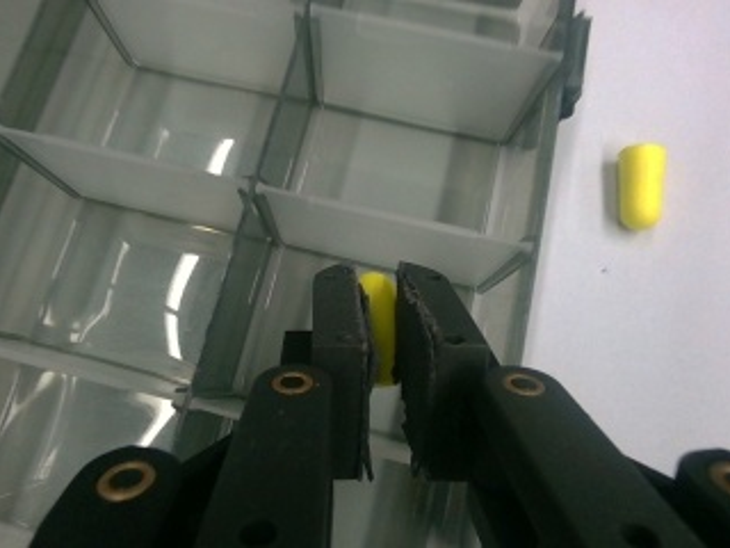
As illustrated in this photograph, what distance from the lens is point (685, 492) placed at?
5.7 cm

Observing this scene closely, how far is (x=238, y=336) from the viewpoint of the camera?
0.428ft

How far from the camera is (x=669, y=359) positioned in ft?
0.49

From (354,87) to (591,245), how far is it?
0.286 feet

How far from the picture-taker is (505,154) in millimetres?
161

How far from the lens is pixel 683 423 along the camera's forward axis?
147 millimetres

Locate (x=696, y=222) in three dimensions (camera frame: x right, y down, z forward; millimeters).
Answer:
(103, -16, 160)

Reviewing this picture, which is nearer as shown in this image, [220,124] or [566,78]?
[566,78]

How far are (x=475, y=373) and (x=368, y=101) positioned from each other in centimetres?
10.5

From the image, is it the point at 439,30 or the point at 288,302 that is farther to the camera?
the point at 288,302

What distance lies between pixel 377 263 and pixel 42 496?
0.376 ft

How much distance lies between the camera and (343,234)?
0.416ft

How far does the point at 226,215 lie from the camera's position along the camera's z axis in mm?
135

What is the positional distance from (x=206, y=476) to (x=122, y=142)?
5.10 inches

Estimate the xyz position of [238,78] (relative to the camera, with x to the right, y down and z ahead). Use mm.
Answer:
(-41, -63, 157)

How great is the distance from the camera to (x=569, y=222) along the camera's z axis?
15.8 cm

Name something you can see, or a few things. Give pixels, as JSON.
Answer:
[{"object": "yellow plug", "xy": [377, 320]}]
